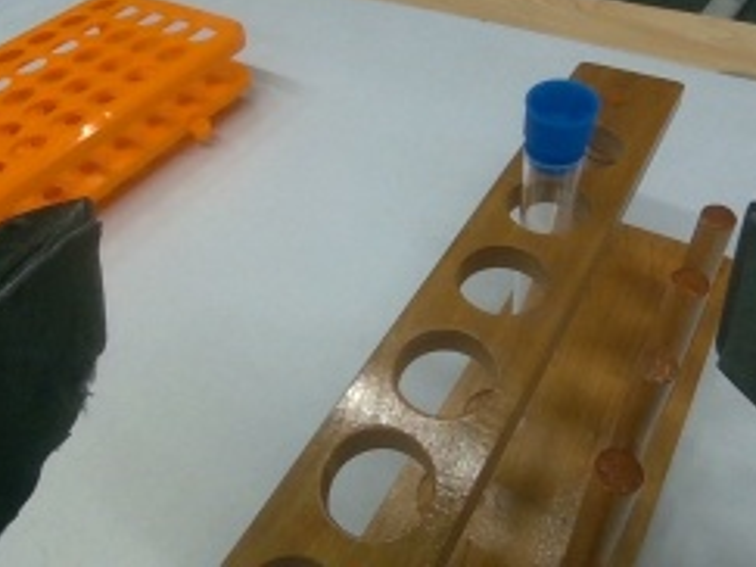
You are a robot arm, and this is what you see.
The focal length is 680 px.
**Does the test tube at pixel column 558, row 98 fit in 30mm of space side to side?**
yes

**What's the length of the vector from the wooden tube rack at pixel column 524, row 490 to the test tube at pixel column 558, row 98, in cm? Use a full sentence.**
From the wooden tube rack at pixel column 524, row 490 to the test tube at pixel column 558, row 98 it is 11.8cm.

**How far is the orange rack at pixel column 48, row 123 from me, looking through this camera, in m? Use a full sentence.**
In this image, the depth of the orange rack at pixel column 48, row 123 is roughly 0.322m.

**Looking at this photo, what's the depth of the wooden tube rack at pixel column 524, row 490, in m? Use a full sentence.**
The range from the camera to the wooden tube rack at pixel column 524, row 490 is 0.200m.

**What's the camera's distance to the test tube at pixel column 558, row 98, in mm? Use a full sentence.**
The depth of the test tube at pixel column 558, row 98 is 158mm.

